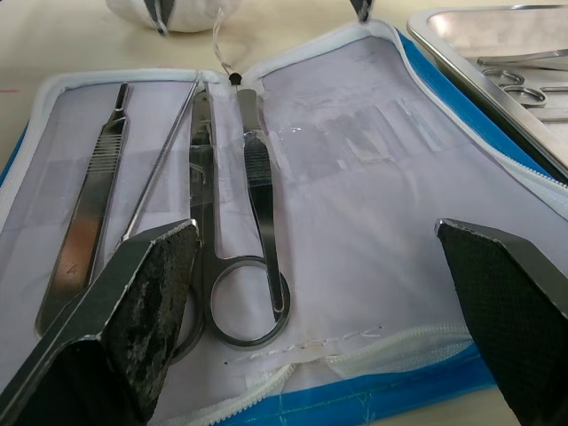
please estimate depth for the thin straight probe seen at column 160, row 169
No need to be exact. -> That's 12 centimetres.
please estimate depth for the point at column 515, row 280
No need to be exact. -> That's 6 centimetres.
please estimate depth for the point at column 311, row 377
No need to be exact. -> That's 8 centimetres.
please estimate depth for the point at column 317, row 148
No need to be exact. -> That's 13 centimetres.
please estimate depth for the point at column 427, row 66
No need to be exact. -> That's 16 centimetres.
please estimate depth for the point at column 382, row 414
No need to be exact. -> That's 7 centimetres.
